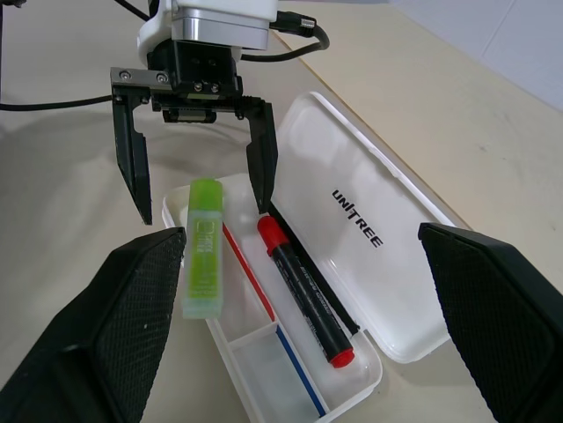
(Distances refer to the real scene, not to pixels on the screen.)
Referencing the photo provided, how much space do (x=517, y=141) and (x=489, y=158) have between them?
7.3 centimetres

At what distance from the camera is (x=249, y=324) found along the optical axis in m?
0.234

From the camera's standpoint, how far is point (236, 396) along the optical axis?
0.673 feet

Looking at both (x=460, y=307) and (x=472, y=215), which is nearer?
(x=460, y=307)

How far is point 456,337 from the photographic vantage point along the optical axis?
0.081m

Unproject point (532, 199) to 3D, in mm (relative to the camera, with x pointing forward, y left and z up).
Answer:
(373, -280, 12)

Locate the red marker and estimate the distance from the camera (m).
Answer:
(304, 296), 0.239 m

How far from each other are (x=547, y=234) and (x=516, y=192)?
0.199 feet

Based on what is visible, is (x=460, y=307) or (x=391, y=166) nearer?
(x=460, y=307)

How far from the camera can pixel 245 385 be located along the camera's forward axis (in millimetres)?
208

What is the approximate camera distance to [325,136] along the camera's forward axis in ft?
0.862

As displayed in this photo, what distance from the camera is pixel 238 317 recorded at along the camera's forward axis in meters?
0.236

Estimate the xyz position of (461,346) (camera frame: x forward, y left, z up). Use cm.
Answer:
(7.9, -4.3, -3.2)

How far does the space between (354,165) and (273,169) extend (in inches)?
2.28

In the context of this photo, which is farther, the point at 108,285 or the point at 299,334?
the point at 299,334

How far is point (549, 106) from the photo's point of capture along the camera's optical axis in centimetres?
53.3

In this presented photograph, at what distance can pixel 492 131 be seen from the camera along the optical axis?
46.2 cm

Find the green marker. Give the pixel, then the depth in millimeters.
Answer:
(203, 252), 224 millimeters

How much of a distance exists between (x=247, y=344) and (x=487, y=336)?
0.178 m
